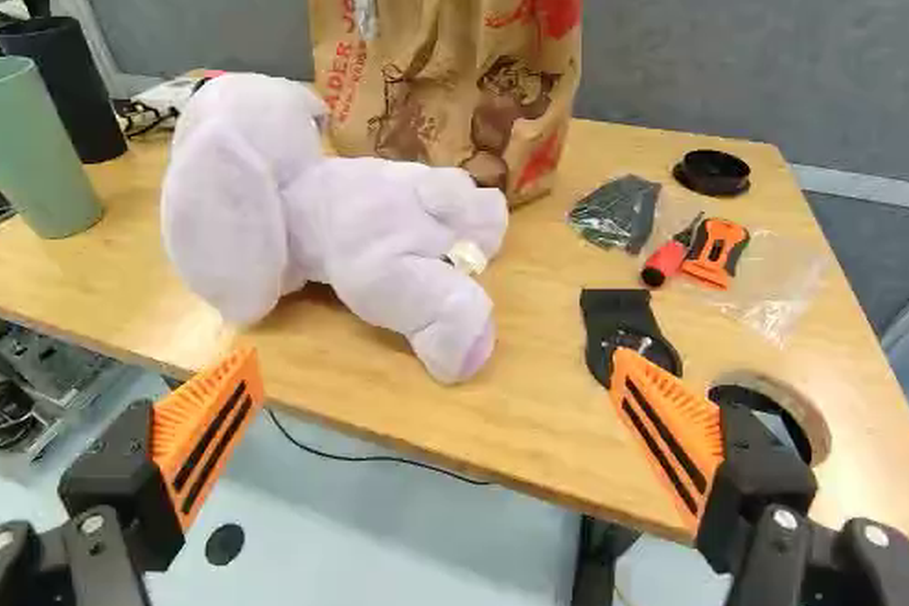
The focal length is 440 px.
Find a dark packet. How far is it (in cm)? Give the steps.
Pixel: (617, 214)
Edge pixels: (577, 204), (655, 218)
Size in the image = √((655 - 577)² + (218 - 204)²) = 79 px
Actual size ≈ 8.7 cm
Distance from the camera = focal length · actual size / size in the image = 440 · 8.7 / 79 = 48.5 cm
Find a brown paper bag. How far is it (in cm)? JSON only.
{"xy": [455, 6], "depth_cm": 42.1}
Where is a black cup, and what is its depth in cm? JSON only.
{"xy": [69, 93], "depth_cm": 53.3}
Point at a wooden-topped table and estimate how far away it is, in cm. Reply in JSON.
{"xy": [543, 345], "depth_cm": 37.6}
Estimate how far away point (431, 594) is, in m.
0.85
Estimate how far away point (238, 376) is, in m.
0.16
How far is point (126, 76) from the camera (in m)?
1.08
